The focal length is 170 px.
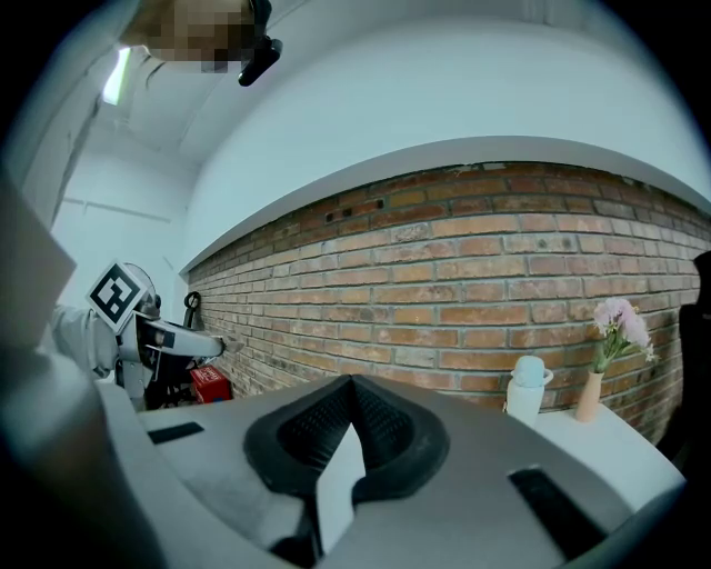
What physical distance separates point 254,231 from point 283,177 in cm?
43.8

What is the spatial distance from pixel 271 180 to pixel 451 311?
0.741 meters

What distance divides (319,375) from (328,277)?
0.351 meters

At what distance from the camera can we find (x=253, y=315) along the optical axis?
761 millimetres

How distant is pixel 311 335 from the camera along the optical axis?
58.0 centimetres

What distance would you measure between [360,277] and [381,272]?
0.224 feet

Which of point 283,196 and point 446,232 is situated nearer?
point 446,232

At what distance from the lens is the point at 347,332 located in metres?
0.517

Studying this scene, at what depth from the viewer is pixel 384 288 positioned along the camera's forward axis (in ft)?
1.546

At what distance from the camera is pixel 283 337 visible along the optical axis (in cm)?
64.8

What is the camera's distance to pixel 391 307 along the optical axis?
458mm

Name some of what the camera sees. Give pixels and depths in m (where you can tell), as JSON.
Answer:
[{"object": "bottle", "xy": [526, 386]}, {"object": "brick wall", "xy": [443, 268], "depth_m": 0.402}]

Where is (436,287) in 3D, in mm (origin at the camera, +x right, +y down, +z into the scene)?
(205, 1, 409)

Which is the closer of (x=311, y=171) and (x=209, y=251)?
(x=311, y=171)

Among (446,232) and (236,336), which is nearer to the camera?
(446,232)

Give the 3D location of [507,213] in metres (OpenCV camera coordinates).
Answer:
(0.390, -0.189, 0.328)

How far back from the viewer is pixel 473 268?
0.368m

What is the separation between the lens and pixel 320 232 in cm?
59.5
